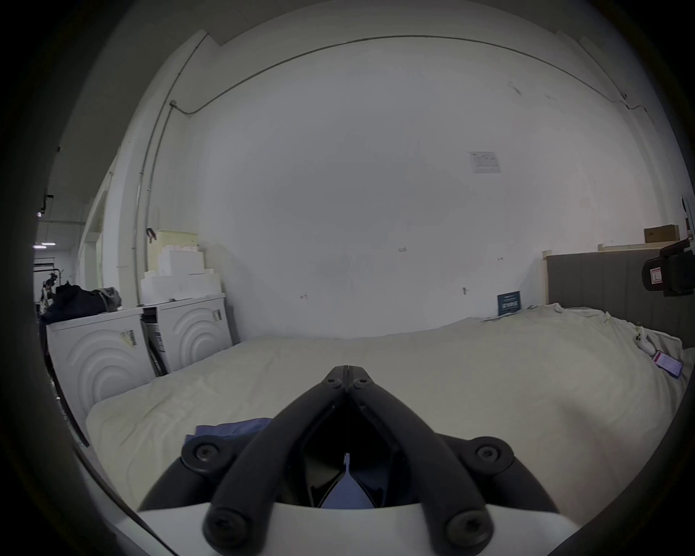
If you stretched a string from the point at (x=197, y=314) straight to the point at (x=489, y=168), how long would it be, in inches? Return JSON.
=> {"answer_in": 81.0}
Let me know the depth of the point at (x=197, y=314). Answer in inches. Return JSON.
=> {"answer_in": 40.4}
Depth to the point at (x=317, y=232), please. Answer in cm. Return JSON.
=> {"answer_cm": 124.5}
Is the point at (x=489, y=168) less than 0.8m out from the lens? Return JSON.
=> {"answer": false}
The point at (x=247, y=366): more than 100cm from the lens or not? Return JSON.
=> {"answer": false}
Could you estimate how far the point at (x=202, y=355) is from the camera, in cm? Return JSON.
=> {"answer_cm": 98.8}
